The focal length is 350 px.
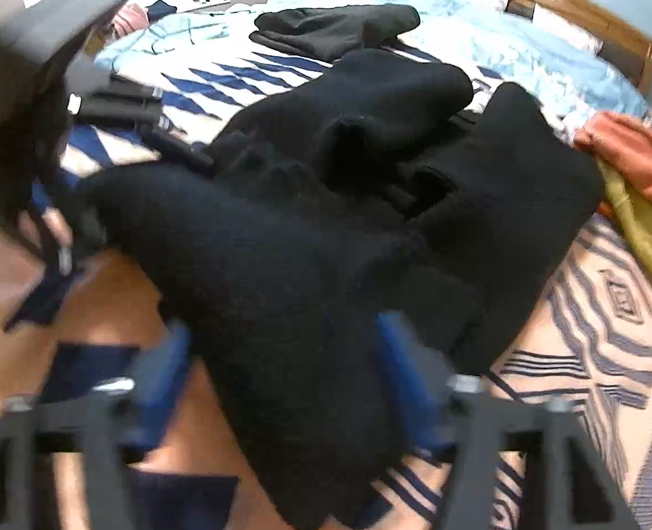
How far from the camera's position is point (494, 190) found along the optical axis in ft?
0.567

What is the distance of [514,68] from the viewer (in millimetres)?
867

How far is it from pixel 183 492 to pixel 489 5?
2216 millimetres

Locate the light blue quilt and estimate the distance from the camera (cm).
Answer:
(496,31), 109.9 cm

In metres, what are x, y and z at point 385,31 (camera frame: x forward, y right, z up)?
(0.466, 0.110, 0.377)

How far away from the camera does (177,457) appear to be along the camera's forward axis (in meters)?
0.123

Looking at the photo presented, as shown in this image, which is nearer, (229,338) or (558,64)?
(229,338)

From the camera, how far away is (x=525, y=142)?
194mm

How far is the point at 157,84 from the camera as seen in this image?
348mm

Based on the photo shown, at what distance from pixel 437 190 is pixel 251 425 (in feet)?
0.488

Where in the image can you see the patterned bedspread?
(610, 355)

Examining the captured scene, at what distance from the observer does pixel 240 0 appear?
197.0 cm

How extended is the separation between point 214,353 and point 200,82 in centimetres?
36.5

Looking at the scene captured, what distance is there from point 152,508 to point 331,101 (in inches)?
9.78

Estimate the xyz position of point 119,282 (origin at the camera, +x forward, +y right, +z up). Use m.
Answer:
(0.169, -0.115, -0.012)

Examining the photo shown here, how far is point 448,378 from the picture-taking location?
0.082m

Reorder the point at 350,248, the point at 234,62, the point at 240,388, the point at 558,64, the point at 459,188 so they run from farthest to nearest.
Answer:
the point at 558,64, the point at 234,62, the point at 459,188, the point at 350,248, the point at 240,388

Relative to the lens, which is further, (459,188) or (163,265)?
(459,188)

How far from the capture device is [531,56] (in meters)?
0.970
